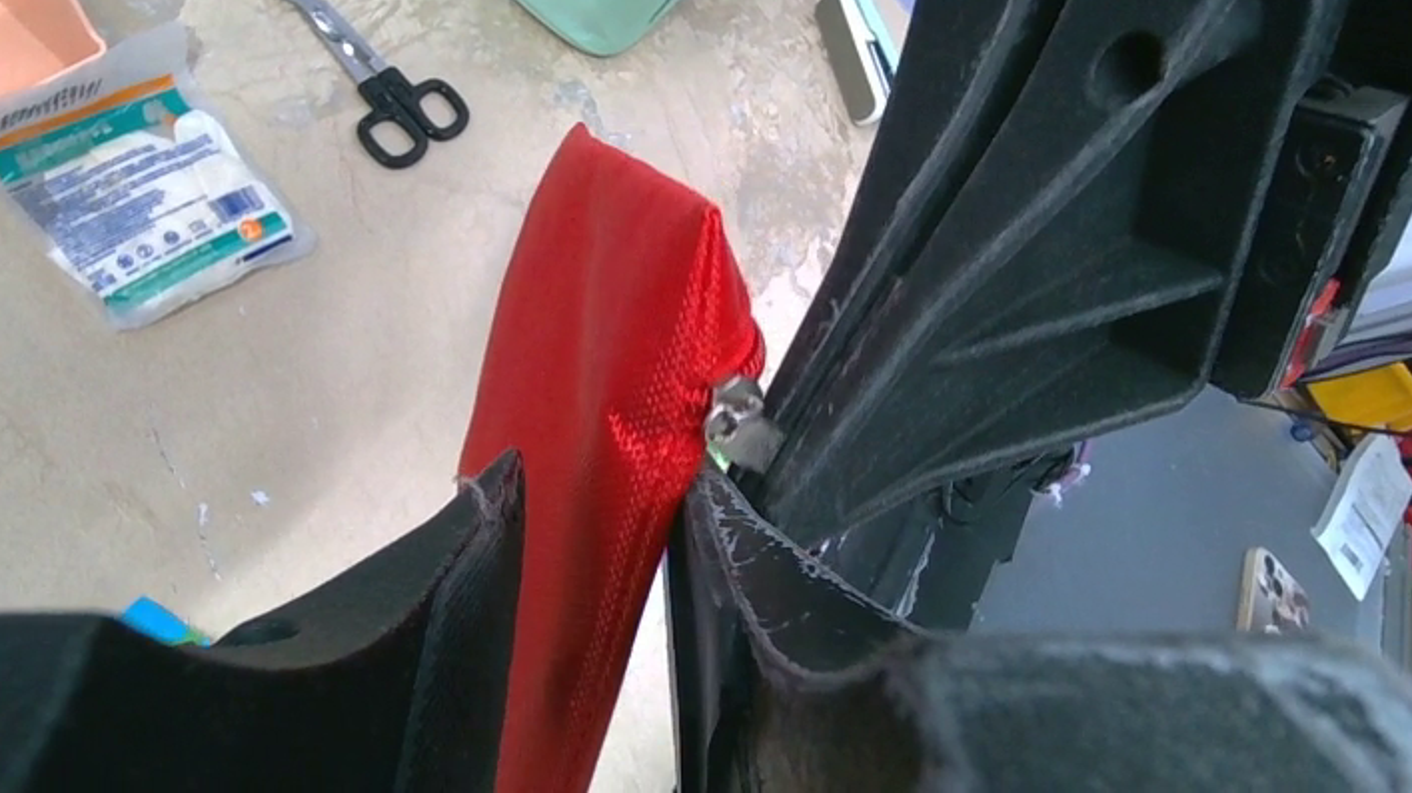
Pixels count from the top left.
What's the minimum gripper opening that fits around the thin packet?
87 mm
